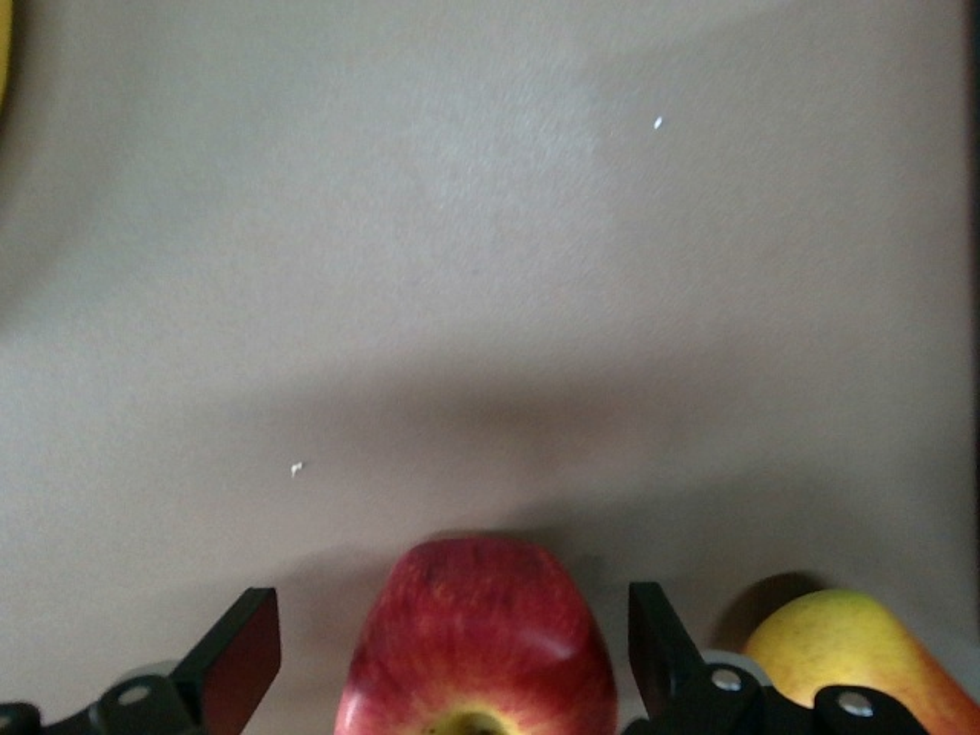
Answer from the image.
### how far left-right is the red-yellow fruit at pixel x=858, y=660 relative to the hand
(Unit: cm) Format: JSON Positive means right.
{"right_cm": 10.1}

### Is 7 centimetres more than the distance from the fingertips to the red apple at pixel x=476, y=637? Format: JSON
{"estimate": true}

